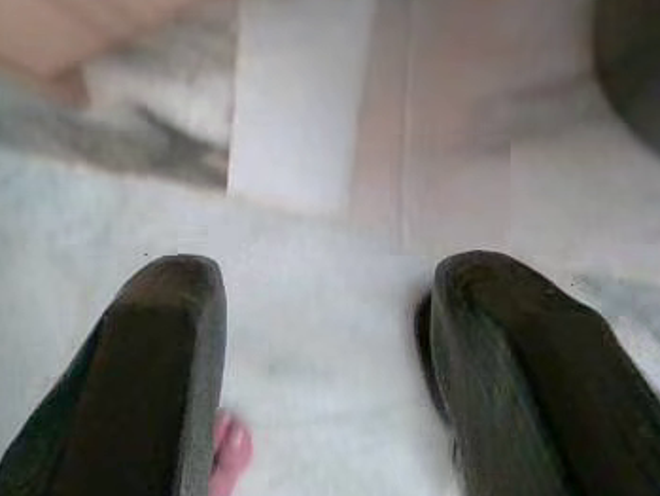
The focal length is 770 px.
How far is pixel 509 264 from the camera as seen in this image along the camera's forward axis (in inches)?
3.62

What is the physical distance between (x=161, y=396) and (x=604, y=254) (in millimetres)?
611

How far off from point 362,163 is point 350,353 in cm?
15.8

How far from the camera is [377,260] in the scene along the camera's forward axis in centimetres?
64.7

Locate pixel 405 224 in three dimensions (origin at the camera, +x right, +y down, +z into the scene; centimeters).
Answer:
(6.2, -2.0, 64.6)

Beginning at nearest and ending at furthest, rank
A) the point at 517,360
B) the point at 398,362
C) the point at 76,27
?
the point at 517,360 → the point at 76,27 → the point at 398,362

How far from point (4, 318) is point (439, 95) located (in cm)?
43.8

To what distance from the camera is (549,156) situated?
2.092 feet

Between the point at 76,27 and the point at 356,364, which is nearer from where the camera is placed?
the point at 76,27

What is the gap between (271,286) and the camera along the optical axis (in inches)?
25.74

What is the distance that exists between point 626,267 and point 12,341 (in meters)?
0.535

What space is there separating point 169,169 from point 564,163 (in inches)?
13.04

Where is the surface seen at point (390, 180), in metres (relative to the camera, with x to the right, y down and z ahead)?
(0.050, -0.056, 0.648)

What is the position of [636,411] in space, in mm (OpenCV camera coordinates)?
(25, 13, 66)

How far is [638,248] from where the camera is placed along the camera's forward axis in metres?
0.628

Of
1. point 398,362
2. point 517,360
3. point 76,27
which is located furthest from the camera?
point 398,362

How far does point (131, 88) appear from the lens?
0.672 m

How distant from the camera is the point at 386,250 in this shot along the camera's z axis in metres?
0.646

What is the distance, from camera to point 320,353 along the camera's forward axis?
25.44 inches

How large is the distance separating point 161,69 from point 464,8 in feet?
0.869

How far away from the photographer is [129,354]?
69mm

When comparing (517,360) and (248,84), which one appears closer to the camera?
(517,360)
